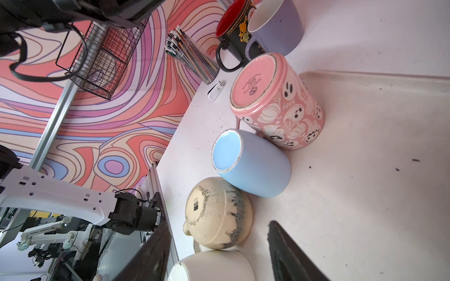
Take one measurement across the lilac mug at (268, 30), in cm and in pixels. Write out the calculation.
Real size ≈ 11.2 cm
Edge pixels: (247, 30), (303, 30)
Size in pixels = 303 − 247 = 56 px
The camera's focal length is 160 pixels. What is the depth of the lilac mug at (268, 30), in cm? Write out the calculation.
Distance = focal length × real size / size in pixels = 160 × 11.2 / 56 = 32.0 cm
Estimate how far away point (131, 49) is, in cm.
55.7
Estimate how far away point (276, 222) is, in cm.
8.8
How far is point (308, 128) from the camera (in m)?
0.213
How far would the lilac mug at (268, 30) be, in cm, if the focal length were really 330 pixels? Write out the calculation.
Distance = focal length × real size / size in pixels = 330 × 11.2 / 56 = 66.0 cm
